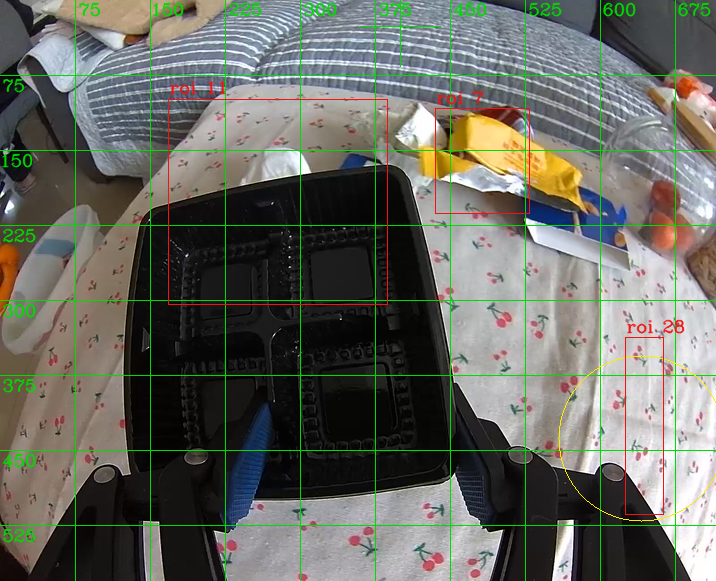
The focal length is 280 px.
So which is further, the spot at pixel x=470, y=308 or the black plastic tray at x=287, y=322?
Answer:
The spot at pixel x=470, y=308 is further away.
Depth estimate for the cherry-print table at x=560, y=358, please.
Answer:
Somewhere near 7.0 inches.
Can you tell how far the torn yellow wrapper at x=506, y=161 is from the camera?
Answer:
Depth: 8.1 inches.
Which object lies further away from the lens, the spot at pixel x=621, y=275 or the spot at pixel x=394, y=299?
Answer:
The spot at pixel x=621, y=275 lies farther out.
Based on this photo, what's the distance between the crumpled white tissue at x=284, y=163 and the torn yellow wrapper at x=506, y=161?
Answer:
It's about 6.1 inches.
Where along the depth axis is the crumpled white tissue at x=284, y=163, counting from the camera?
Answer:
Approximately 8.1 inches.
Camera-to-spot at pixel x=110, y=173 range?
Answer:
I'd say 23.7 inches.
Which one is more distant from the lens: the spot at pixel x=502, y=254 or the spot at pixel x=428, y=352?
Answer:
The spot at pixel x=502, y=254, I'd say.
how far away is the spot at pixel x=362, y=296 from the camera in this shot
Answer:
Looks like 5.1 inches.
